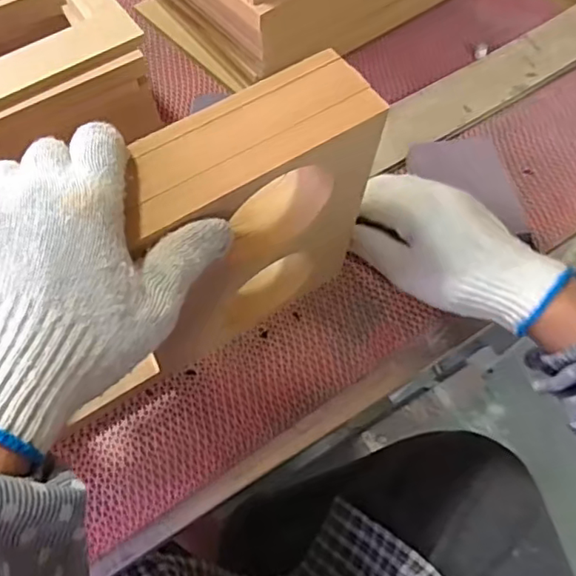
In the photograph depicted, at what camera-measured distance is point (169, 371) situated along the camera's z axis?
43.7cm

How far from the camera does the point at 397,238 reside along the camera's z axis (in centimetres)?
42.8

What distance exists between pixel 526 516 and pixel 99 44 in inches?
20.29

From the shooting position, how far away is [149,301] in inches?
9.75

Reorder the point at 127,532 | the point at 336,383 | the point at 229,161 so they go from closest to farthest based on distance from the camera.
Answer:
the point at 229,161 < the point at 127,532 < the point at 336,383

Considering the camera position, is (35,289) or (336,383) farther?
(336,383)

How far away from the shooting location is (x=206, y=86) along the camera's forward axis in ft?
1.846

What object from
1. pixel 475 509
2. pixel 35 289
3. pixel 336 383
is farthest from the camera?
pixel 475 509

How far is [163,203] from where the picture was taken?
0.275 metres

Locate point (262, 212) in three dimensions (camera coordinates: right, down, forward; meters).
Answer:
(-0.018, -0.050, 0.371)

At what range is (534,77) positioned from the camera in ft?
1.860

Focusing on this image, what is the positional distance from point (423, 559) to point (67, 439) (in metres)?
0.317

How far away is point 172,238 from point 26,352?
0.285 ft

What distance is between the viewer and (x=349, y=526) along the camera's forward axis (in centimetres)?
62.4

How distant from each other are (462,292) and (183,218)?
8.33 inches

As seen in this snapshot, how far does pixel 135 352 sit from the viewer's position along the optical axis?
24.2cm

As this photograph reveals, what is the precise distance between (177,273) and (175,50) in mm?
394

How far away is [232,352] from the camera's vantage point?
0.448 m

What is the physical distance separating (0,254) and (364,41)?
19.07 inches

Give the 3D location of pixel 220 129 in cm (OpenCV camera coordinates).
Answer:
(-3.6, -8.5, 29.7)

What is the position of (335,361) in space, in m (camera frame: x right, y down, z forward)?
(0.032, 0.051, 0.451)

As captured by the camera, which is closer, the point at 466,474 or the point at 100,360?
the point at 100,360

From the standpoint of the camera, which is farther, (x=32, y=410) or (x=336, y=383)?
(x=336, y=383)
